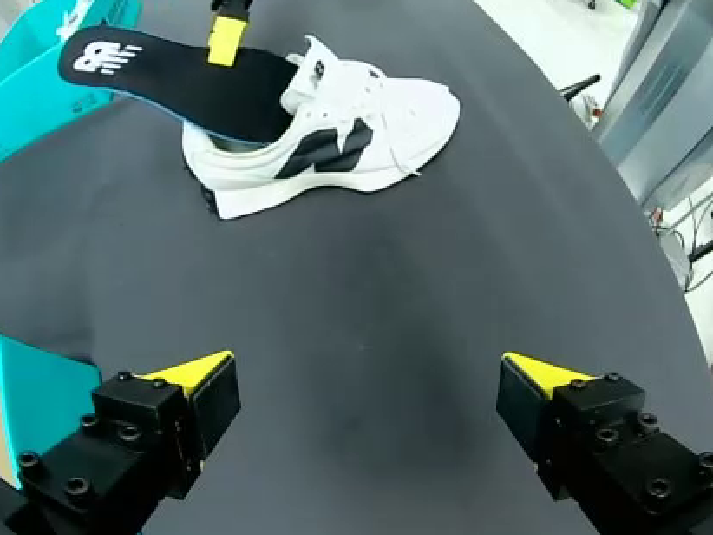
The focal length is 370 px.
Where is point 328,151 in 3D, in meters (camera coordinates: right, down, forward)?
(-0.026, -0.105, 0.322)

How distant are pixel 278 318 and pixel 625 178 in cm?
78.9

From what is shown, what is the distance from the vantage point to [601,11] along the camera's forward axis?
1856 mm

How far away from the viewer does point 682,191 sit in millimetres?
586

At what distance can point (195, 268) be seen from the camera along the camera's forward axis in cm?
34.2

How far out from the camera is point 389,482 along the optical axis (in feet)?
0.898

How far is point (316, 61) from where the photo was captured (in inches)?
10.40

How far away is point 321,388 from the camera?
0.303m

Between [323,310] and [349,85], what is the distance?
203 mm

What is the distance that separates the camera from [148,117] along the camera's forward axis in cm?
41.9

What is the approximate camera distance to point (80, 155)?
1.312 ft

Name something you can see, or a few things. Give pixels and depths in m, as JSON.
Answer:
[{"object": "shoe", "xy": [399, 122], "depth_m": 0.332}]

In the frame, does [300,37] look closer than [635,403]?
No

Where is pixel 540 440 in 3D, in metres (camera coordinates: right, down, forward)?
(0.050, 0.050, 0.086)

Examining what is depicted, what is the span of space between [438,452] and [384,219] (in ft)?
0.739

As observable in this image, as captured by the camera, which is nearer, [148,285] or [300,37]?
[148,285]

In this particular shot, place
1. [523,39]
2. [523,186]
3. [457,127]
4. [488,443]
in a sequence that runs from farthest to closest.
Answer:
[523,39] → [457,127] → [523,186] → [488,443]

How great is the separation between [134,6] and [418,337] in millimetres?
816
